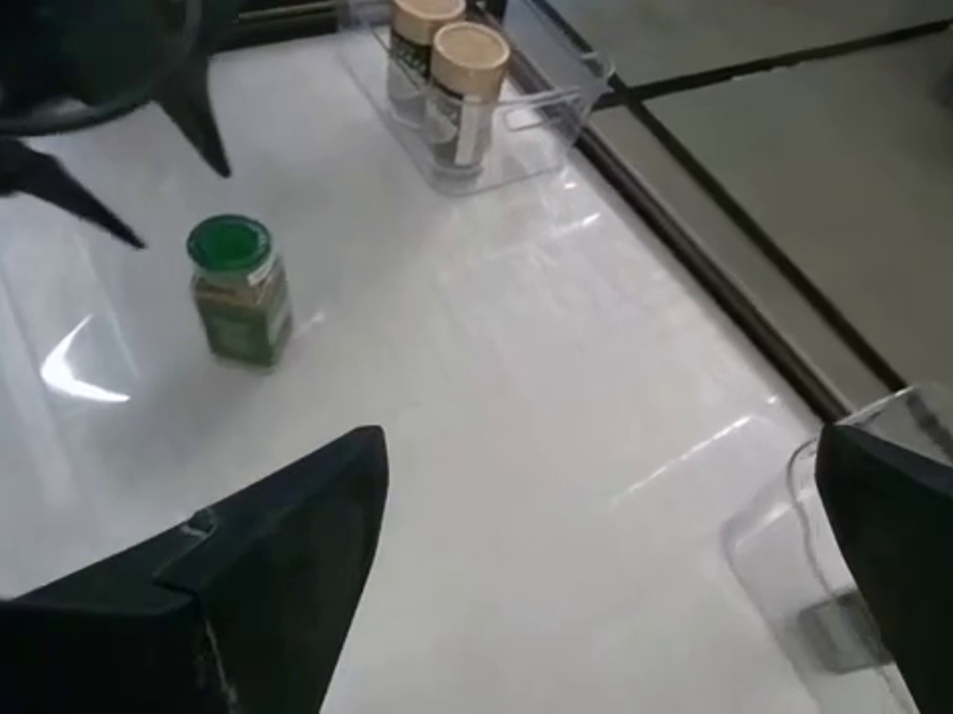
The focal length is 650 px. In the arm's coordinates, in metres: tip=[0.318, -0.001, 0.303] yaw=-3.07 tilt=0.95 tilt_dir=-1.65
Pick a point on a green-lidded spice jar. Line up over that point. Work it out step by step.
Green-lidded spice jar: pixel (241, 279)
Where the gripper would land: (458, 682)
Error right in the image ≈ -0.146 m
Error up in the image ≈ 0.189 m
Image right, in the arm's axes = (cos(yaw), sin(yaw)) = (cos(-3.07), sin(-3.07)) = (-0.997, -0.072)
Image up, in the arm's axes = (-sin(yaw), cos(yaw)) = (0.072, -0.997)
Move = error right × image right + error up × image up = -0.146 × (-0.997, -0.072) + 0.189 × (0.072, -0.997) = (0.159, -0.178) m
Target = tip + move = (0.318, -0.001) + (0.159, -0.178) = (0.477, -0.179) m
Distance to move = √(0.159² + (-0.178)²) = 0.239 m
Already lined up (within 0.02 m)? 0.239 ≥ 0.02, so no
